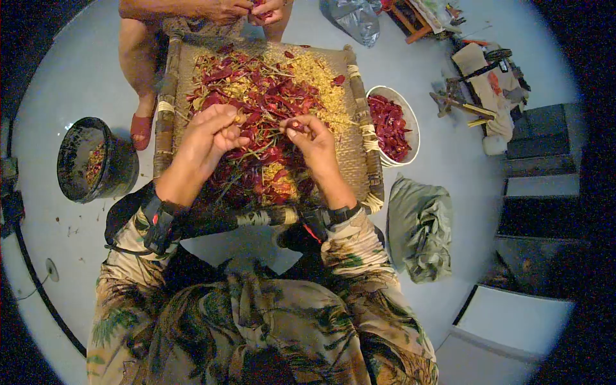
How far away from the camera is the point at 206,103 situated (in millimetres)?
411

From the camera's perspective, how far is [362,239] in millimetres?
338

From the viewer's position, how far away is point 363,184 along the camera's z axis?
0.536m

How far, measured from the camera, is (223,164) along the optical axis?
39.3 centimetres

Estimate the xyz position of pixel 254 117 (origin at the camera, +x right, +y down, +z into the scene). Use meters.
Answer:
(-0.096, -0.171, 0.432)

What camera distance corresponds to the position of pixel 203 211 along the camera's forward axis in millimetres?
276

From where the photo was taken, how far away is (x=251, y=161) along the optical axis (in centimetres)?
45.4

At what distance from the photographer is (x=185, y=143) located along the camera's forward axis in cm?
22.9

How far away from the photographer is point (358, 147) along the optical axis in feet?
1.816

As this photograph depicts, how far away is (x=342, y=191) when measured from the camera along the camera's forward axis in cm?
33.1
